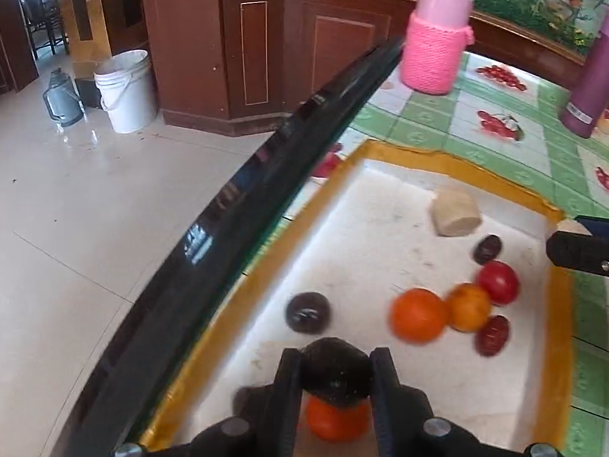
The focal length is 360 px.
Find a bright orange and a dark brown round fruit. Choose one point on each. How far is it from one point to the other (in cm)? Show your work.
Bright orange: pixel (417, 313), depth ≈ 20.2 cm
Dark brown round fruit: pixel (491, 337), depth ≈ 20.8 cm
Gap across the image ≈ 5.5 cm
Depth gap = 20.8 - 20.2 = 0.6 cm
Total distance = √(gap across the image² + depth gap²) = √(5.5² + 0.6²) = 5.5 cm
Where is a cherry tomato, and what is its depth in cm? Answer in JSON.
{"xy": [498, 279], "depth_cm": 22.7}
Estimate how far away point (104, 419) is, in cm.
16.6
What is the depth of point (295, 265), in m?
0.24
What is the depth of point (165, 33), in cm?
113.0
